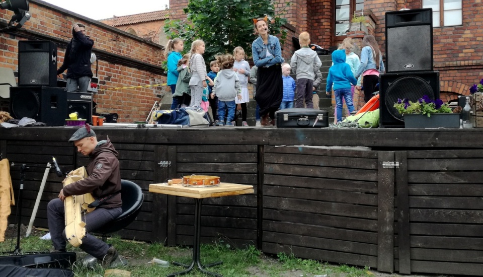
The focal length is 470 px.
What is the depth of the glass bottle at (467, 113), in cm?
543.4
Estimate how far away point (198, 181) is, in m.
4.820
